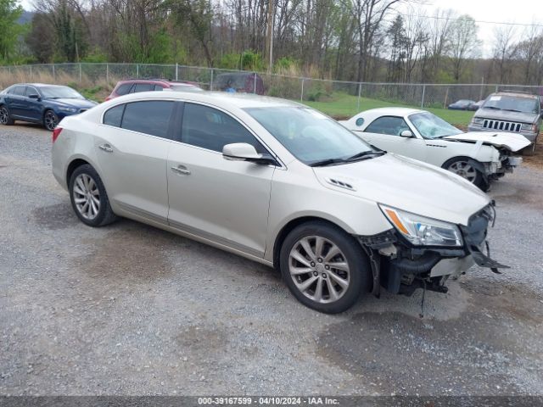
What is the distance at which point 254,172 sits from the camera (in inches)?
148

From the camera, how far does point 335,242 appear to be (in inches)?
130

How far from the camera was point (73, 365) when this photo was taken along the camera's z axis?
281cm

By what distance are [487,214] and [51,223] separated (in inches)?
185

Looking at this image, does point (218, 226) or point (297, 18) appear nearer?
point (218, 226)

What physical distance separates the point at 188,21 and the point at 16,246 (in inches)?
1364

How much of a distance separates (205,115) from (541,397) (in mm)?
3364

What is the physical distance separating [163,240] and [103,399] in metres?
2.52

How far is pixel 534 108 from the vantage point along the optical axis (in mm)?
12422

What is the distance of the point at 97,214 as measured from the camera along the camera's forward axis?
16.7ft

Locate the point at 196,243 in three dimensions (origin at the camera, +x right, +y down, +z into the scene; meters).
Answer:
(-0.81, 0.44, 4.87)

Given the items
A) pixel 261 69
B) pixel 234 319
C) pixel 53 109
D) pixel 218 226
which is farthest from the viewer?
pixel 261 69

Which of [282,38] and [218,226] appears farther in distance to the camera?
[282,38]

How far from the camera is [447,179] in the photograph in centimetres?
389

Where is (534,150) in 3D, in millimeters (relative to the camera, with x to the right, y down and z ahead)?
(7490, -1512, 12797)

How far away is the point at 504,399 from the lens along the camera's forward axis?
8.77ft

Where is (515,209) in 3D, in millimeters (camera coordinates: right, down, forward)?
(3840, 87, 7062)

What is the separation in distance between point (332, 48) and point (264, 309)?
5028 cm

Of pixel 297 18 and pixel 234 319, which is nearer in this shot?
pixel 234 319

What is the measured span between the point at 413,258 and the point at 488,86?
21.1 m

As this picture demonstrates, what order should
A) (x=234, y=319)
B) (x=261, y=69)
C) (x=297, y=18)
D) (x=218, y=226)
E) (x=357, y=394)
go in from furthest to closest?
(x=297, y=18) > (x=261, y=69) > (x=218, y=226) > (x=234, y=319) > (x=357, y=394)

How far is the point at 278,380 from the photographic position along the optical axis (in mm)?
2766

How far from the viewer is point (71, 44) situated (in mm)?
38375
